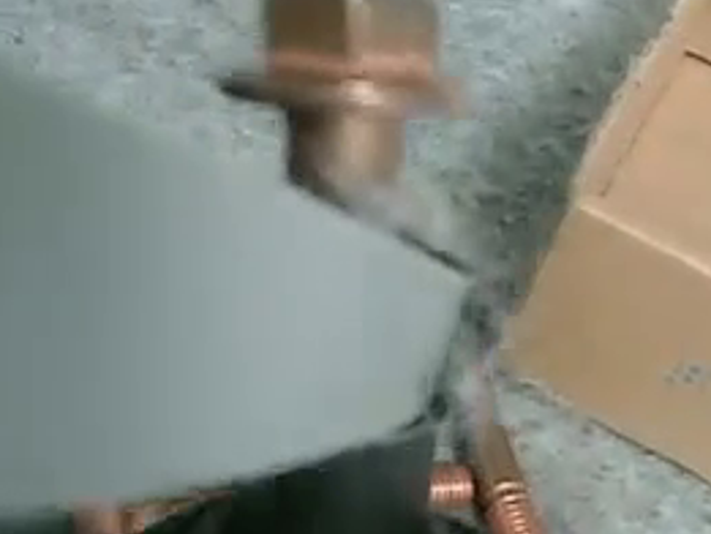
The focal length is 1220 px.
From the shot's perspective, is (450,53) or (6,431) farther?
(450,53)

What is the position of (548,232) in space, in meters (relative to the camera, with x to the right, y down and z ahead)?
(0.047, -0.008, 0.296)

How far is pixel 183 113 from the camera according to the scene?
11.66 inches

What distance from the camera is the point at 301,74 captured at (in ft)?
0.32

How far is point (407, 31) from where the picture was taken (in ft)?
0.33

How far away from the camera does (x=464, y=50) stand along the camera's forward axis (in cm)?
34.3

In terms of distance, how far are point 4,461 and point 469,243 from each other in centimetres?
22.8

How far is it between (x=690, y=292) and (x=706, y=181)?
10.7 centimetres

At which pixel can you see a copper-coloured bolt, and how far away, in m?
(350, 69), 0.097 m

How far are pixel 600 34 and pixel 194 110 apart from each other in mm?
135

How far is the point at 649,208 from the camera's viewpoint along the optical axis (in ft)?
1.02

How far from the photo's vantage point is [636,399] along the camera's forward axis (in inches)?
9.72

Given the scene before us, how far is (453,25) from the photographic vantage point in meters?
0.35

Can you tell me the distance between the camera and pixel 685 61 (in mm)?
361

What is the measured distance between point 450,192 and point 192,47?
0.08 metres

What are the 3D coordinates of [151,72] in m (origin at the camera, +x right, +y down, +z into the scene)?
(-0.050, -0.048, 0.305)
